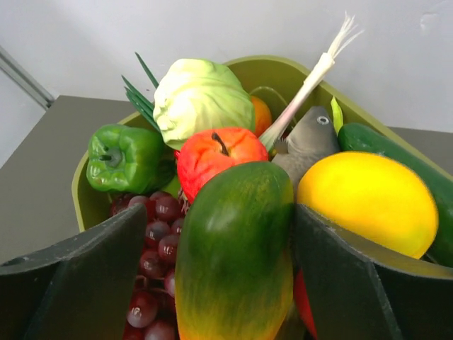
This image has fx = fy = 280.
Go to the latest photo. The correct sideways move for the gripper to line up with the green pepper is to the left.
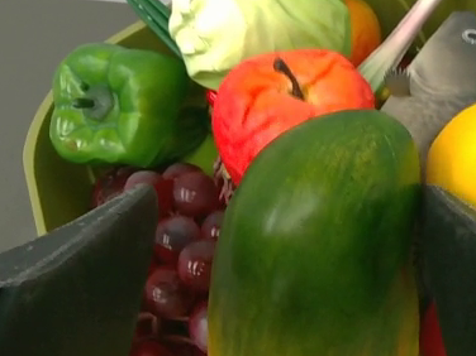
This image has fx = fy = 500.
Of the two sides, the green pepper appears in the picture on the left.
